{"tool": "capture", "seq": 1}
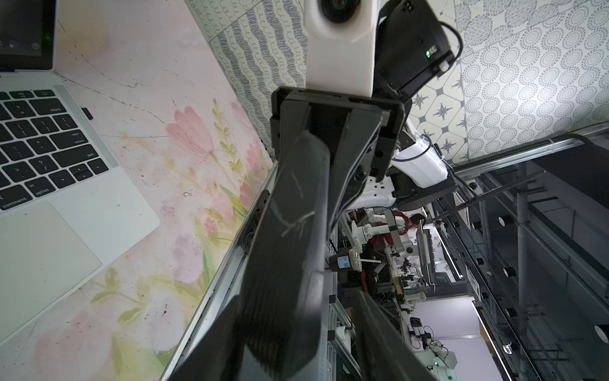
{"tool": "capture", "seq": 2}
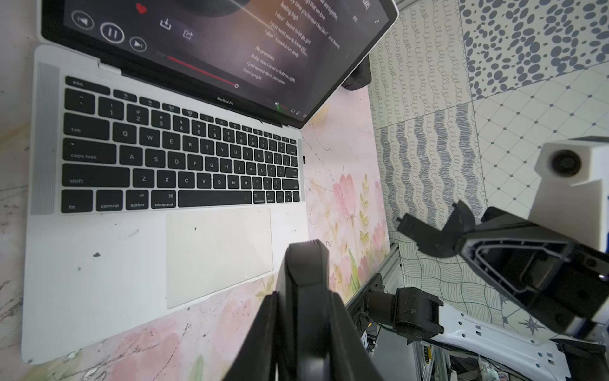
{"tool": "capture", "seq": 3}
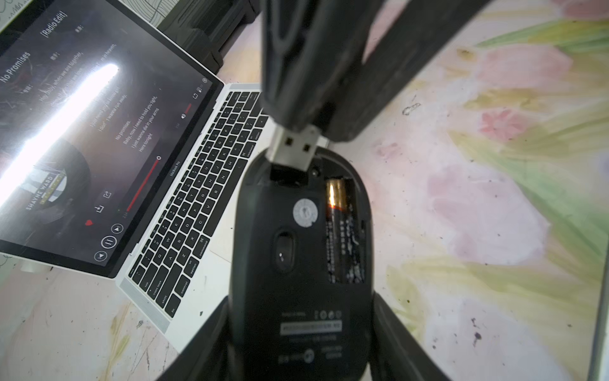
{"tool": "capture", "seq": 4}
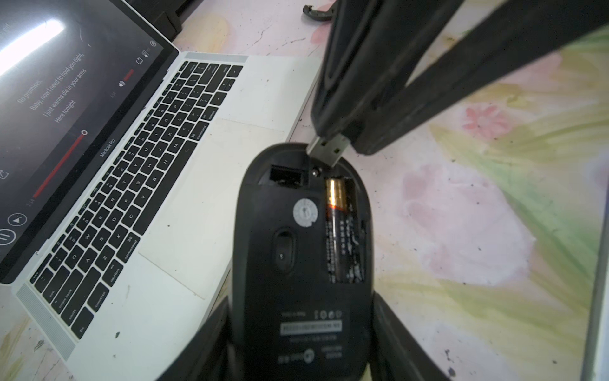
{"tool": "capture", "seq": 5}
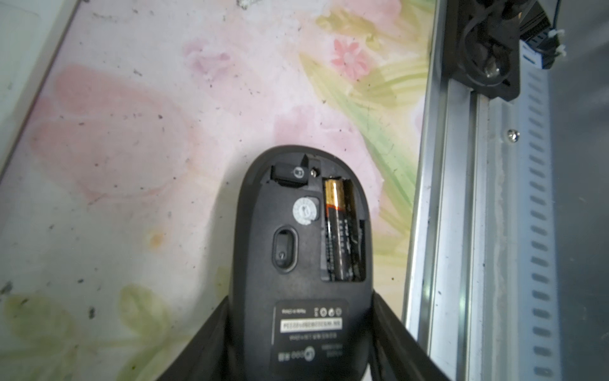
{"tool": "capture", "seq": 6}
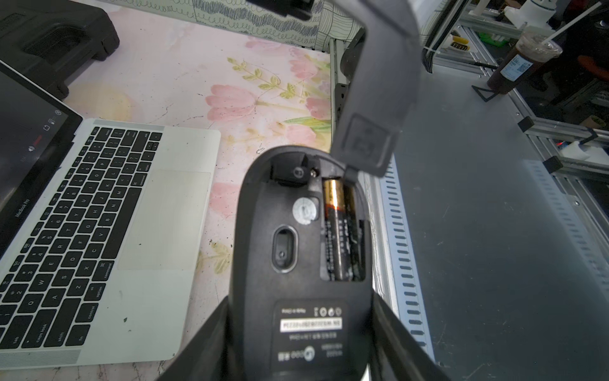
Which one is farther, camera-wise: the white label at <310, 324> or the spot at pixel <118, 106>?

the spot at pixel <118, 106>

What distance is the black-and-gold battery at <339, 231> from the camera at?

8.9 centimetres

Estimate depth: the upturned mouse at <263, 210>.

8.1 centimetres

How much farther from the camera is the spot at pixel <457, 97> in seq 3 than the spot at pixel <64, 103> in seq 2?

3.3 centimetres

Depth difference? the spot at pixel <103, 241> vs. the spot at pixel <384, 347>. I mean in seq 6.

19.0 centimetres

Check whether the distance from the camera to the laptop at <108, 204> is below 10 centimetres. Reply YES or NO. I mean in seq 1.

NO

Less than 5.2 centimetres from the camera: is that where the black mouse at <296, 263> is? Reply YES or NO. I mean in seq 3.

NO

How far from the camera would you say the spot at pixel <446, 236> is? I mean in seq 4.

13.3 centimetres

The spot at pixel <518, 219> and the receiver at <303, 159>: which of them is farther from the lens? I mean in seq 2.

the receiver at <303, 159>

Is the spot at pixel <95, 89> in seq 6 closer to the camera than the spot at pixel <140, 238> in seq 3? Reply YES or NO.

NO

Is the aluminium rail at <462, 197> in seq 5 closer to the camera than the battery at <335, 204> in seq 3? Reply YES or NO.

NO

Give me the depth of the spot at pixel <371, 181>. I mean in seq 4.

16.0 centimetres

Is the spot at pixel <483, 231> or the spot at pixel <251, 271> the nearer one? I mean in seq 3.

the spot at pixel <251, 271>

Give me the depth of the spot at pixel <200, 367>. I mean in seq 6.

6.5 centimetres

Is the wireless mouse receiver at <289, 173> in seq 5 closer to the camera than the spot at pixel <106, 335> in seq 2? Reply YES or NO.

YES

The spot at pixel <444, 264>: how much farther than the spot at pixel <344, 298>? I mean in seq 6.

25.4 centimetres

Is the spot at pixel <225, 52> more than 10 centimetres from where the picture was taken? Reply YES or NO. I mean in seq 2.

YES

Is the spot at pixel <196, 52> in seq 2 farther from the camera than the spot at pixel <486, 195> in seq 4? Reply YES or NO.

YES

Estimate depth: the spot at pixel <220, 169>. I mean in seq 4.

19.4 centimetres

